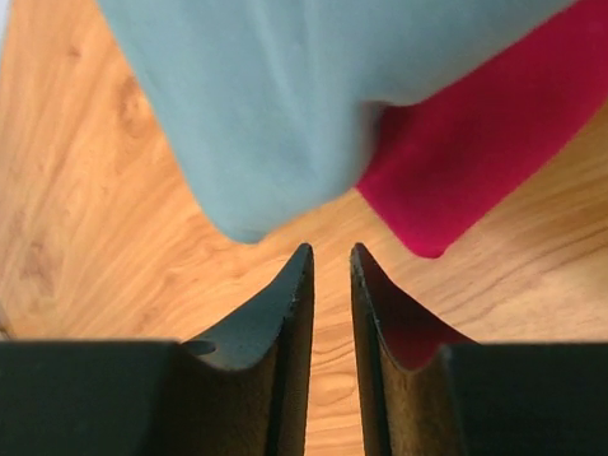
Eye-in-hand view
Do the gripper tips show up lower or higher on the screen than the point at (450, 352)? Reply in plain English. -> In the image, the gripper tips appear higher than the point at (450, 352).
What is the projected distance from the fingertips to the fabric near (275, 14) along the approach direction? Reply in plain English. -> 52 mm.
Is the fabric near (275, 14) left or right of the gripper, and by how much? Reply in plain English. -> Best guess: 17 mm left.
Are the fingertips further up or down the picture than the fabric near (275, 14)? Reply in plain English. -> In the picture, the fingertips appear further down.
